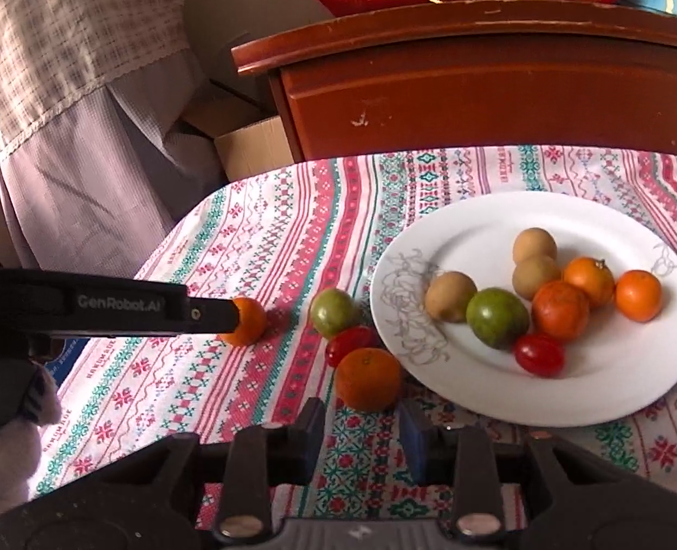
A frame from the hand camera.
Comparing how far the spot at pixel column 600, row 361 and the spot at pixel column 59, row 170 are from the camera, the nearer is the spot at pixel column 600, row 361.
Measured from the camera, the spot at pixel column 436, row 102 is 32.6 centimeters away.
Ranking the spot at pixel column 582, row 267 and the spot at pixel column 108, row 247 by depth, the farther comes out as the spot at pixel column 108, row 247.
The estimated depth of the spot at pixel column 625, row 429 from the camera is 14.1 centimeters.
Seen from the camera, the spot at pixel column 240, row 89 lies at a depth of 74.1 centimeters.
